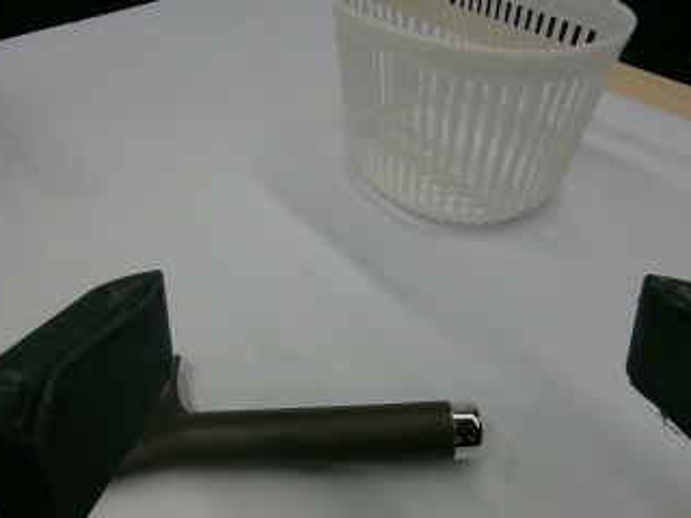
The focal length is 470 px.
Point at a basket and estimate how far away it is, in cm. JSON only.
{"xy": [478, 106], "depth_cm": 18.6}
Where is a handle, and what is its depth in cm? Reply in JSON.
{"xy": [333, 430], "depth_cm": 15.2}
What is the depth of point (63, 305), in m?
0.216
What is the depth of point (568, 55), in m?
0.167
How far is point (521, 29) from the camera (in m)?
0.236
